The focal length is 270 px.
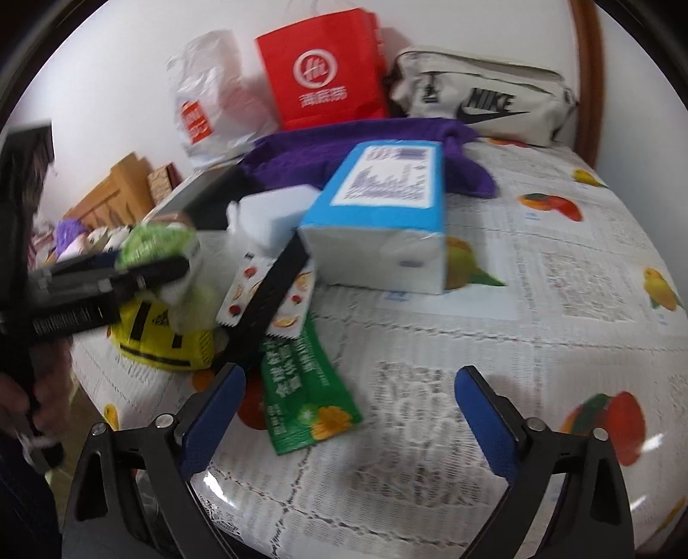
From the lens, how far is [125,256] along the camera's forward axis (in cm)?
14.6

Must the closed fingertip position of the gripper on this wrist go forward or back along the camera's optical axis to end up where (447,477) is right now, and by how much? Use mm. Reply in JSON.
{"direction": "back", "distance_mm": 27}

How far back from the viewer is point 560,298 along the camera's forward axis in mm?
151

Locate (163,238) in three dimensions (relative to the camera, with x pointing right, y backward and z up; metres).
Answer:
(-0.127, -0.145, 0.037)

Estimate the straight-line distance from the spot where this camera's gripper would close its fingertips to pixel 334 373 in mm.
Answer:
24

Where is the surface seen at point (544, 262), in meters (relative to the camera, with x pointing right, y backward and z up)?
(0.162, -0.176, 0.025)

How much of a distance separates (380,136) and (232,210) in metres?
0.316

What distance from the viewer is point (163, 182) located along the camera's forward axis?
74.7cm

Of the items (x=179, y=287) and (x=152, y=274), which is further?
(x=179, y=287)

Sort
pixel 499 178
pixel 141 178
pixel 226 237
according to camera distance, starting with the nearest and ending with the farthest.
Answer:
pixel 226 237
pixel 499 178
pixel 141 178

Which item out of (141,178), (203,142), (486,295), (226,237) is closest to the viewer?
(486,295)

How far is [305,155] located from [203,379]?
15.16 inches

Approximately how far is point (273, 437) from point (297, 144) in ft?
1.585

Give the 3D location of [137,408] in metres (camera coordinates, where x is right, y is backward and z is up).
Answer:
(-0.172, -0.147, -0.094)

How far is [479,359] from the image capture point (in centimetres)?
14.0

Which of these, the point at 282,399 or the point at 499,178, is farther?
the point at 499,178

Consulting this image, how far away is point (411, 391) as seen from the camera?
137 millimetres

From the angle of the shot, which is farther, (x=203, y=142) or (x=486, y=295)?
(x=203, y=142)

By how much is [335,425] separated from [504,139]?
52.6 centimetres

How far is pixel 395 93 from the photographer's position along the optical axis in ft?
1.337

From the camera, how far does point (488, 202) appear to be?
24.0 centimetres

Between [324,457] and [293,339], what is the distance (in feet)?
0.250

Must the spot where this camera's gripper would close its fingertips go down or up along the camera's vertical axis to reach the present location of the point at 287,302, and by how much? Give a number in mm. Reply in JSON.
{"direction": "up", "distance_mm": 30}

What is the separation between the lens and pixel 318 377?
0.477ft

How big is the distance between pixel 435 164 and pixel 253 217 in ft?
0.508

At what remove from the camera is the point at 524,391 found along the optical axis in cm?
12.1

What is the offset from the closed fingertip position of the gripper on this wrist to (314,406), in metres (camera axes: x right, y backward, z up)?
(-0.020, -0.006, -0.026)
